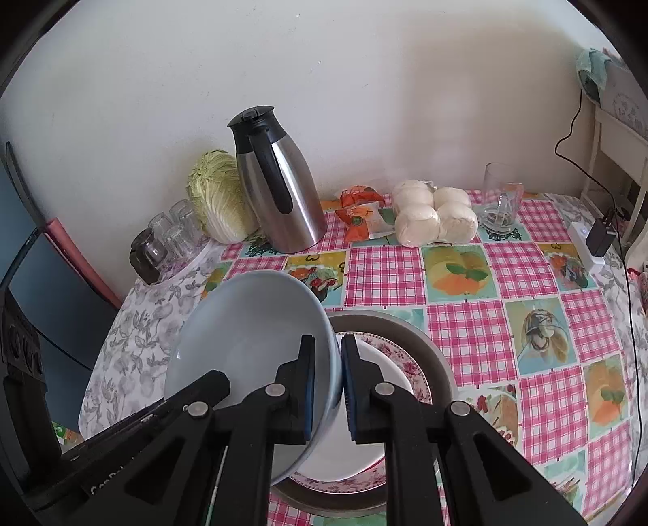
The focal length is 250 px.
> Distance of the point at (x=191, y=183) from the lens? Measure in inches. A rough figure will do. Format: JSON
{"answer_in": 16}
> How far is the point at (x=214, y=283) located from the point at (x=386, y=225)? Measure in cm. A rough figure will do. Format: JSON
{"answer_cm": 36}
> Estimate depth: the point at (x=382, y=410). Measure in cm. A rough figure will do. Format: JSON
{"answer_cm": 7}
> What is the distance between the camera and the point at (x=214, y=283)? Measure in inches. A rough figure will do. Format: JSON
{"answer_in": 19}
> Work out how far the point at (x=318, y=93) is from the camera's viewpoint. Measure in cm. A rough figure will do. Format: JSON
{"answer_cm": 41}
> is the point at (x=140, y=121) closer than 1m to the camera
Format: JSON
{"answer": true}
